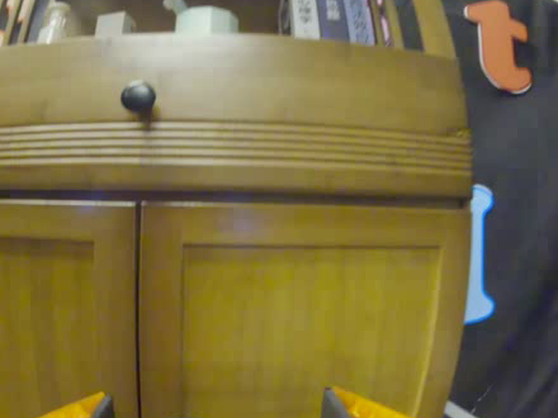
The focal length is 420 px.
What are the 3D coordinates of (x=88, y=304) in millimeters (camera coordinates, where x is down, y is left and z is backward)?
(77, 133, -257)

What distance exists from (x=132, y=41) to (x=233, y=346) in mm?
267

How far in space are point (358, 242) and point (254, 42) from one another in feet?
0.60

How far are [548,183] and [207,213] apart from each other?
91.9 centimetres

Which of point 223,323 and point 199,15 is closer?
point 223,323

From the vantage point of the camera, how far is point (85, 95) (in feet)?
0.85

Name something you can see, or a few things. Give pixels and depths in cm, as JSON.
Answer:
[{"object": "brown wooden double-door shoe cabinet", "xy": [175, 321], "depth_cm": 26.7}]

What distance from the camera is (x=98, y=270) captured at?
0.848 feet

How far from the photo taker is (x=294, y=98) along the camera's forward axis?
28.4cm

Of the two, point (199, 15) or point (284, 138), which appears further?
point (199, 15)

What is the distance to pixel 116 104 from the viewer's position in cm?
26.2

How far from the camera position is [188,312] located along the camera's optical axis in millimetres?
270

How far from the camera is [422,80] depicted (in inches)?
11.99

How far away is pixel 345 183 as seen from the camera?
286 millimetres

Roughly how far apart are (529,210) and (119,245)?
0.95 metres

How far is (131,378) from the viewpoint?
0.849ft

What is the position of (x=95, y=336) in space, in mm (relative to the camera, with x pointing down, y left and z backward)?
(104, 129, -256)
